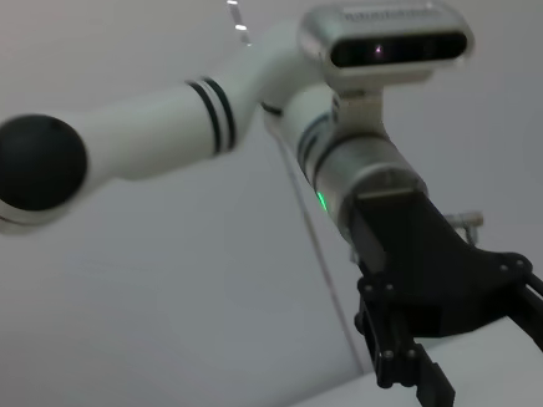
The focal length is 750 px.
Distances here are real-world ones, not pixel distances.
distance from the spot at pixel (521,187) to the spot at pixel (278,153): 12 in
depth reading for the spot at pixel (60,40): 34 in
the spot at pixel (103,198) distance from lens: 35 in
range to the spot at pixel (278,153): 35 in
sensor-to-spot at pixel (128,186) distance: 35 in
